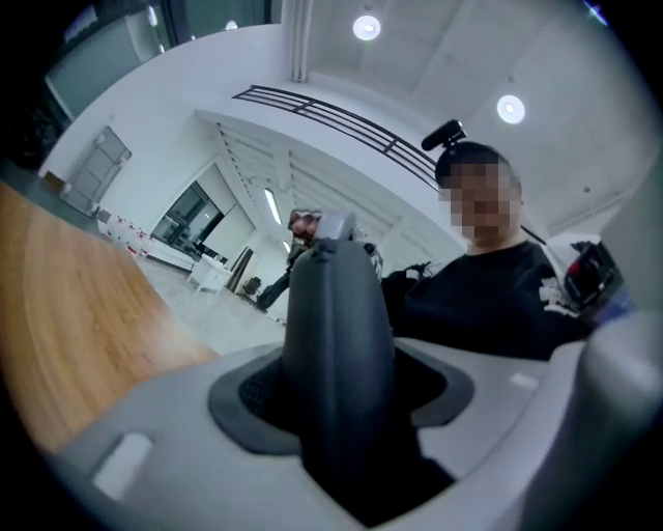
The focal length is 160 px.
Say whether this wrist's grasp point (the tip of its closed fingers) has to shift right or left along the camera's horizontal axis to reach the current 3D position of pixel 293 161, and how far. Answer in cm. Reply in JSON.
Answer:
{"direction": "left", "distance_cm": 63.3}

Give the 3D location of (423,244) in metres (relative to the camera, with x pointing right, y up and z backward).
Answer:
(1.119, 0.253, -1.899)

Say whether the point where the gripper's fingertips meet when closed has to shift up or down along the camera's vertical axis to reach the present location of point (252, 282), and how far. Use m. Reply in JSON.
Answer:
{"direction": "down", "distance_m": 0.579}

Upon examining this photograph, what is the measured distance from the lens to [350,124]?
171.2 centimetres

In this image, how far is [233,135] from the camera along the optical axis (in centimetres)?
189.5

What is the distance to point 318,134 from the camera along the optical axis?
1362 mm

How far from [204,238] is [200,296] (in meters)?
1.61

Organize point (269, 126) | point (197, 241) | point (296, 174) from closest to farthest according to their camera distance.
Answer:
1. point (269, 126)
2. point (296, 174)
3. point (197, 241)

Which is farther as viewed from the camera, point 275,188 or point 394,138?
point 275,188

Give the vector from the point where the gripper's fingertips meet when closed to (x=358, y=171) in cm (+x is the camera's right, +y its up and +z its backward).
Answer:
(19.1, 93.6, -125.5)

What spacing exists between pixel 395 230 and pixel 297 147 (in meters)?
1.52

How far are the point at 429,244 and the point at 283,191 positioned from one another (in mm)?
2386

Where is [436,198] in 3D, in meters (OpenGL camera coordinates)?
(1.060, 0.699, -1.447)

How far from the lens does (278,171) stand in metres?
2.04

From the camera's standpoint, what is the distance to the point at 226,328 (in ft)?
8.55

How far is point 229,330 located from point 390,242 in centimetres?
341.5

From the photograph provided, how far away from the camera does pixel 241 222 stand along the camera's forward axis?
165.12 inches

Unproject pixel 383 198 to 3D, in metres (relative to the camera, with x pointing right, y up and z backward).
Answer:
(0.473, 0.673, -1.515)

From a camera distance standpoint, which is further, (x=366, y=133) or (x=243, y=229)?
(x=243, y=229)

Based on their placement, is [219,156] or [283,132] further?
[219,156]

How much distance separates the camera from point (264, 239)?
16.626 ft

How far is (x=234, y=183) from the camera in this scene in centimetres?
318.3

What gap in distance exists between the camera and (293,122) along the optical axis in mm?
1347

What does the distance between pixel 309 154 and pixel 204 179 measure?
2.83 m

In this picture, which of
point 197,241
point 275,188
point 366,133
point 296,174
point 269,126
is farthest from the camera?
point 197,241

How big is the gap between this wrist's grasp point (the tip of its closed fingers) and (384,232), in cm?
227.8

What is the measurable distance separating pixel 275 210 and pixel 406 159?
7.651ft
